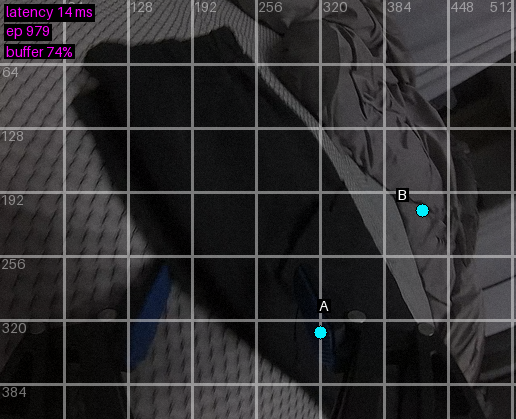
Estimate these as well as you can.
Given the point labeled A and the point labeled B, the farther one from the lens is the point labeled B.
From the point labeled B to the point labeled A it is 62 centimetres.
